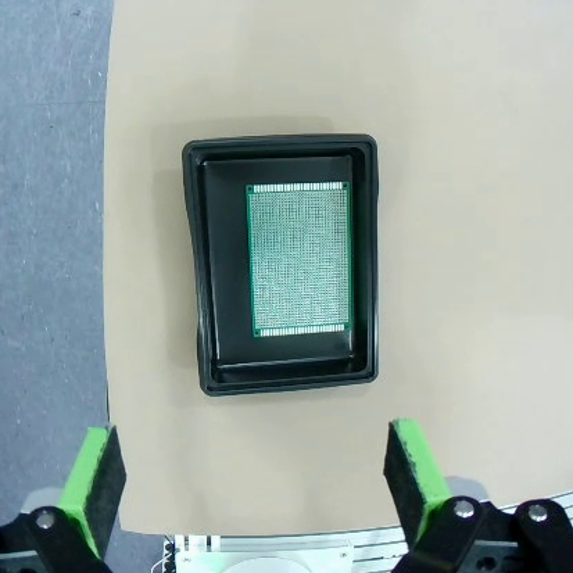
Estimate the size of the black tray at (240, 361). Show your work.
Actual span: about 18.9 cm
Edge pixels: (278, 137), (293, 389)
Span in the image = sqrt((293 - 278)^2 + (389 - 137)^2) = 252 px
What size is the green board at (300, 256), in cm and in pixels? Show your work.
Actual span: about 12.0 cm
Edge pixels: (297, 183), (304, 334)
Span in the image = sqrt((304 - 297)^2 + (334 - 183)^2) = 151 px
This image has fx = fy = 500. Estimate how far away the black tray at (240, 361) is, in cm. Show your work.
Depth = focal length * actual span / span in the image = 500 * 18.9 / 252 = 37.5 cm
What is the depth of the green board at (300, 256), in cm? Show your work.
Depth = focal length * actual span / span in the image = 500 * 12.0 / 151 = 39.7 cm
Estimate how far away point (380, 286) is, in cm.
40.0
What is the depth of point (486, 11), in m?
0.361
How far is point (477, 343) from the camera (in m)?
0.418
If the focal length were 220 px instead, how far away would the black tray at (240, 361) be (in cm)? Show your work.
Depth = focal length * actual span / span in the image = 220 * 18.9 / 252 = 16.5 cm
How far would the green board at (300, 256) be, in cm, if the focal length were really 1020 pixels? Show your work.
Depth = focal length * actual span / span in the image = 1020 * 12.0 / 151 = 81.1 cm
